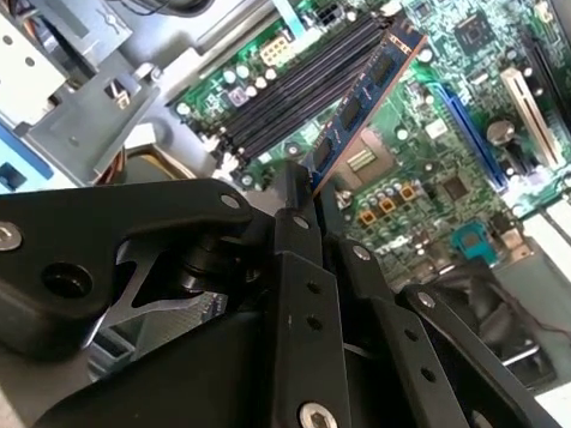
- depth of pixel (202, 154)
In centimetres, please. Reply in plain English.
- The depth of pixel (202, 154) is 36.9 centimetres.
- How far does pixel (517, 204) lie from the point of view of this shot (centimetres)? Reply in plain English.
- From the lens, pixel (517, 204) is about 38.6 centimetres away.
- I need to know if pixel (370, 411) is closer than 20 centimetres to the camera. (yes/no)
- yes
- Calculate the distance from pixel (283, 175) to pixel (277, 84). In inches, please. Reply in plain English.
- Pixel (277, 84) lies at a distance from pixel (283, 175) of about 7.7 inches.
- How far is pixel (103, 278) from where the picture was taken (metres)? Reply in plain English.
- The depth of pixel (103, 278) is 0.072 metres.
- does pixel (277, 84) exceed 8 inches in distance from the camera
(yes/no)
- yes
